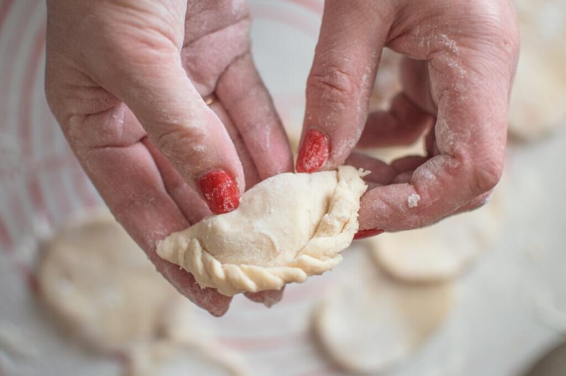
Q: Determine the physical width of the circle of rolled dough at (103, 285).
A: 3.1 inches.
